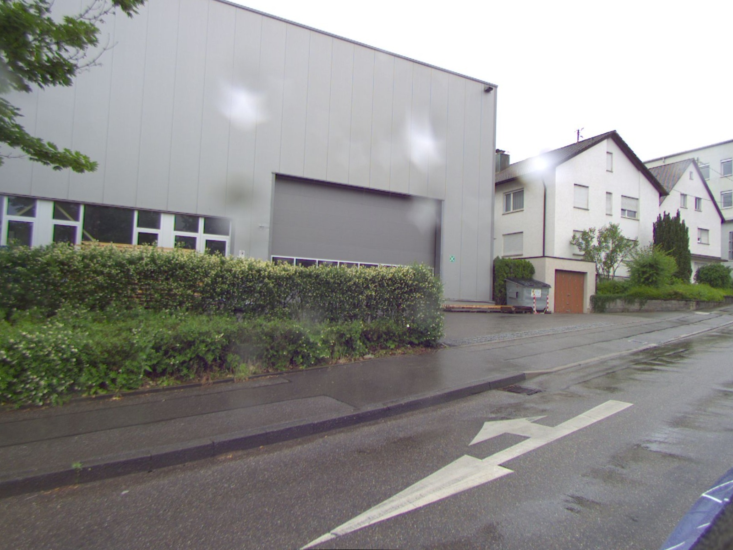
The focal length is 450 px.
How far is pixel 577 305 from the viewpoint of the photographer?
24081 mm

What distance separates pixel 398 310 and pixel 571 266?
1781cm

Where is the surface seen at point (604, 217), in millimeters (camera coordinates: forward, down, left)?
(28728, -3479, -14791)

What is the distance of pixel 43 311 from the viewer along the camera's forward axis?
6.60 metres

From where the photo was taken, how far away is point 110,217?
49.2 feet

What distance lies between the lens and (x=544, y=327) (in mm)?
13567

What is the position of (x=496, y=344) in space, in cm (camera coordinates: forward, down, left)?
(969, 142, -273)

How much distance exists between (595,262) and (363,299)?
66.2 ft

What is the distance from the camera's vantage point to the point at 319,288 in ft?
26.8

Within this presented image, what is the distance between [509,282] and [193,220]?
580 inches

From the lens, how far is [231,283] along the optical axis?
752 centimetres

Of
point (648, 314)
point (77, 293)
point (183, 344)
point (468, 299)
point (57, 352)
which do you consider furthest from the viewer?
point (468, 299)

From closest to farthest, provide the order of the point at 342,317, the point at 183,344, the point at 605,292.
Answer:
the point at 183,344, the point at 342,317, the point at 605,292

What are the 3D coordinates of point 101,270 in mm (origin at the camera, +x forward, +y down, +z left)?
(6722, -64, 4002)

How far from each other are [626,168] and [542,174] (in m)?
6.71

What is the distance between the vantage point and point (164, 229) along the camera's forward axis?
1579cm

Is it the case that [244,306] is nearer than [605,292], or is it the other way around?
[244,306]

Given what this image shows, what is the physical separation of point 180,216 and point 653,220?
30.1 meters

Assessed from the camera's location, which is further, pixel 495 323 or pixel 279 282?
pixel 495 323

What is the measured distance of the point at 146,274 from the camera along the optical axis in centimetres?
704

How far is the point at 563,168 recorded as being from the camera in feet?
89.1

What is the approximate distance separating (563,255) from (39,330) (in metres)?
26.7

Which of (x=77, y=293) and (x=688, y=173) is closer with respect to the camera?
(x=77, y=293)
